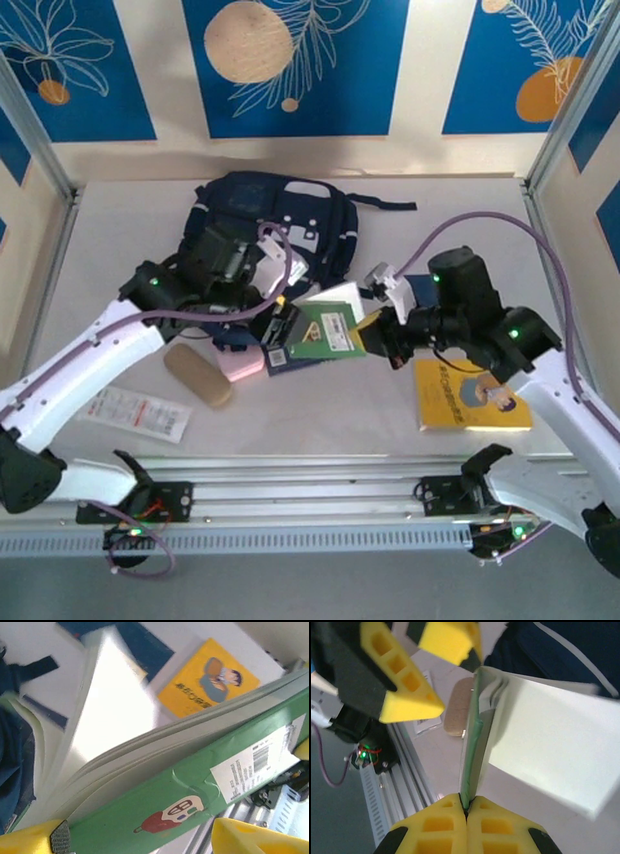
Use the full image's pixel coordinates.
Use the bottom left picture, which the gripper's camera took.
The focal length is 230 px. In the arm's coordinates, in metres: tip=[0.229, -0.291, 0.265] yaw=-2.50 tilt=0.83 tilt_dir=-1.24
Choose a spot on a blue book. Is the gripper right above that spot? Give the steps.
Blue book: pixel (124, 635)
Spot straight below the gripper: (128, 829)
Error right in the image ≈ 0.051 m
Error up in the image ≈ 0.329 m
Image right, in the arm's axes = (cos(yaw), sin(yaw)) = (cos(-2.50), sin(-2.50)) = (-0.801, -0.598)
Image up, in the arm's axes = (-sin(yaw), cos(yaw)) = (0.598, -0.801)
Move = error right × image right + error up × image up = 0.051 × (-0.801, -0.598) + 0.329 × (0.598, -0.801) = (0.156, -0.294) m
New position = tip + move = (0.229, -0.291) + (0.156, -0.294) = (0.385, -0.585) m
Length of the move = √(0.156² + (-0.294)²) = 0.333 m
Lined up (within 0.02 m)? 0.333 ≥ 0.02, so no
